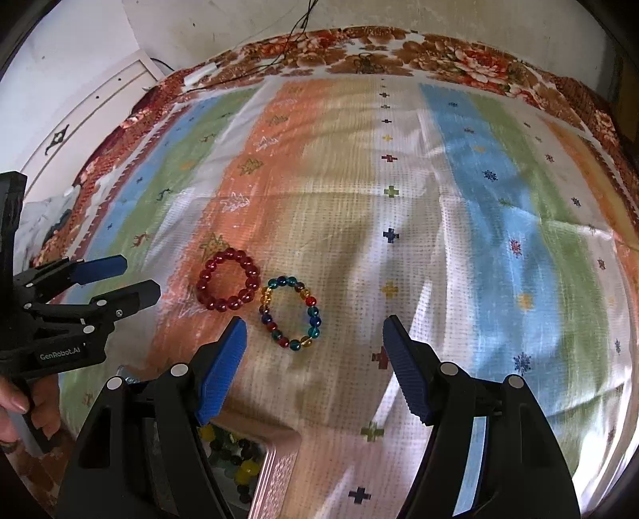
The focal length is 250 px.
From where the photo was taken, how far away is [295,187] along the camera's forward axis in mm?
280

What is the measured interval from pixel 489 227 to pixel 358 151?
0.19 metres

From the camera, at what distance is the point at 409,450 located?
0.415 ft

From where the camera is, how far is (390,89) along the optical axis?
1.308 ft

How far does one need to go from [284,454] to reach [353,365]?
3.36 inches

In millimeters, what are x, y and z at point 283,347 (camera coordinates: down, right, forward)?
(70, -29, 190)

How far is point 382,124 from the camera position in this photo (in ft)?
1.07

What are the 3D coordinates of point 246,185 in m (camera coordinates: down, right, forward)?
(-0.100, -0.095, 0.302)

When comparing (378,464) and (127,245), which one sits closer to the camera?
(378,464)

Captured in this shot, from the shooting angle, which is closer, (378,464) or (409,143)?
(378,464)

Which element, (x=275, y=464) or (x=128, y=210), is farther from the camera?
(x=128, y=210)

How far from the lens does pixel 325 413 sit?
0.16 metres

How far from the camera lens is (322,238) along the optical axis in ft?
0.78

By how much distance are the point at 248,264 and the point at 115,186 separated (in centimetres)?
45.9

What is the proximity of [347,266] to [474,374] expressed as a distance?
0.482 ft

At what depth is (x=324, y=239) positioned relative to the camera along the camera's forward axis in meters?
0.24

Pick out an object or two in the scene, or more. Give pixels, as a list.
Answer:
- multicoloured bracelet [290, 313]
- white cupboard [92, 120]
- red bracelet [229, 280]

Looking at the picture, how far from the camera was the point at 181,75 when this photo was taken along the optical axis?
26.20 inches
